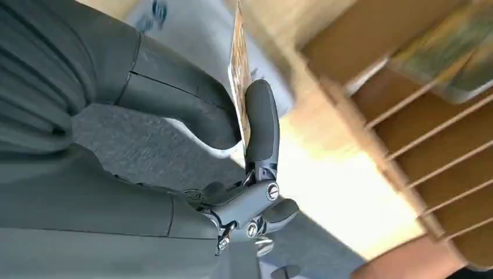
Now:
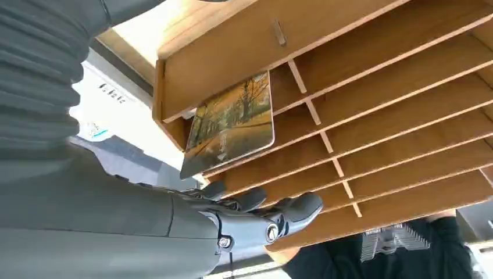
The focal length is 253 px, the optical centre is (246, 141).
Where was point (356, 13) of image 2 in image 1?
out of view
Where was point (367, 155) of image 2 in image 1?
out of view
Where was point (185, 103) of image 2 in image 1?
[368, 59]
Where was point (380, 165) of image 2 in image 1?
out of view
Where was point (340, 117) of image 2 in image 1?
out of view
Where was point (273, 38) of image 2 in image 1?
out of view
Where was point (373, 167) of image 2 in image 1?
out of view
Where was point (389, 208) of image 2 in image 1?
out of view
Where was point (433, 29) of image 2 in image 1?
out of view
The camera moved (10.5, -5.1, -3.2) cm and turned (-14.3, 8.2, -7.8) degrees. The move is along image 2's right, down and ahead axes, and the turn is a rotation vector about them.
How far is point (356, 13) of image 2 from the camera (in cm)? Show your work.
Same point in image 1: out of view, so can't triangulate
Estimated depth: about 13.6 cm
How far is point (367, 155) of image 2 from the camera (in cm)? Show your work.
Same point in image 1: out of view, so can't triangulate
Estimated depth: about 19.5 cm
